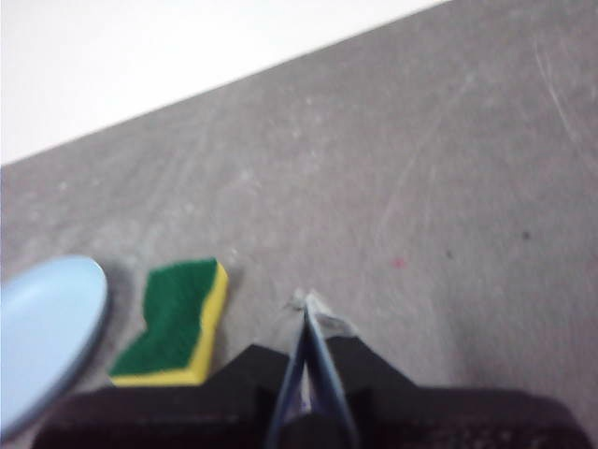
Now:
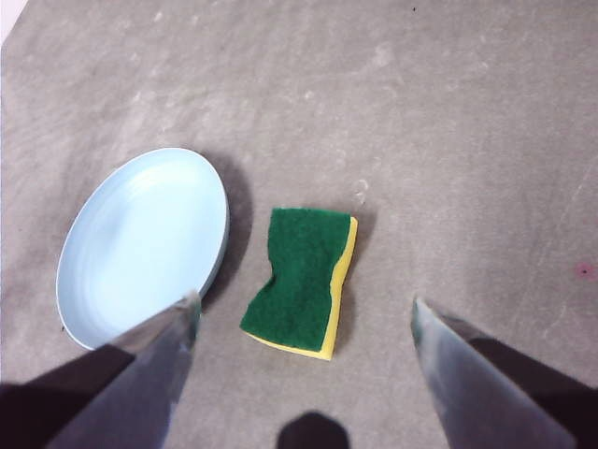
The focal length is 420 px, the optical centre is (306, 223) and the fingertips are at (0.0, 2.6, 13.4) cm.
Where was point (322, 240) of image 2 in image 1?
[192, 283]
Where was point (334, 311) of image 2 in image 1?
[204, 339]
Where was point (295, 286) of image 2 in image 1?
[166, 324]
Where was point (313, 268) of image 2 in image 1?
[183, 306]
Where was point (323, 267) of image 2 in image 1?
[193, 303]
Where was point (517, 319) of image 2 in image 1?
[356, 307]
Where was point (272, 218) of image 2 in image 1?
[148, 281]
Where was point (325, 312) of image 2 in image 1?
[193, 335]
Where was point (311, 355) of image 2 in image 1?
[177, 379]
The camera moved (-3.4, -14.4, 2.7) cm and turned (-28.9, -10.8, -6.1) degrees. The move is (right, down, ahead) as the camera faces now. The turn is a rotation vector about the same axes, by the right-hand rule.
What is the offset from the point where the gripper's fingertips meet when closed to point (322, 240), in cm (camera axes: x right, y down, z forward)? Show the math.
Match in image 1: (192, 283)
Lens distortion: small
With the camera's turn undone = (192, 283) rotated by (28.9, 10.8, 6.1) degrees = (277, 56)
Parallax in y = 56 − 240 = -184 px
Pixels from centre = 56 − 223 = -167 px
Depth = (focal length × move down − pixels from centre × move ahead) ÷ parallax = (420 × (-14.4) − (-167) × 2.7) ÷ (-184) = (-6048 − (-450.9)) ÷ (-184) = -5597.1 ÷ (-184) = 30.4 cm
Right of the camera = (x − centre x) × depth ÷ focal length = (322 − 306) × 30.4 ÷ 420 = 1.2 cm
Down from the camera = (y − centre y) × depth ÷ focal length = (240 − 223) × 30.4 ÷ 420 = 1.2 cm
From the fingertips = (right, down, depth) − fingertips = (1.2, 1.2, 30.4) − (0.0, 2.6, 13.4) = (1.2, -1.4, 17.0) cm
Between the fingers? no
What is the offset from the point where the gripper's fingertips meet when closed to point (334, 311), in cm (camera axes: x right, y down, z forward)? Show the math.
Match in image 1: (204, 339)
Lens distortion: small
With the camera's turn undone = (204, 339) rotated by (28.9, 10.8, 6.1) degrees = (287, 115)
Parallax in y = 115 − 311 = -196 px
Pixels from centre = 115 − 223 = -108 px
Depth = (focal length × move down − pixels from centre × move ahead) ÷ parallax = (420 × (-14.4) − (-108) × 2.7) ÷ (-196) = (-6048 − (-291.6)) ÷ (-196) = -5756.4 ÷ (-196) = 29.4 cm
Right of the camera = (x − centre x) × depth ÷ focal length = (334 − 306) × 29.4 ÷ 420 = 2.0 cm
Down from the camera = (y − centre y) × depth ÷ focal length = (311 − 223) × 29.4 ÷ 420 = 6.2 cm
From the fingertips = (right, down, depth) − fingertips = (2.0, 6.2, 29.4) − (0.0, 2.6, 13.4) = (2.0, 3.6, 16.0) cm
Between the fingers? no
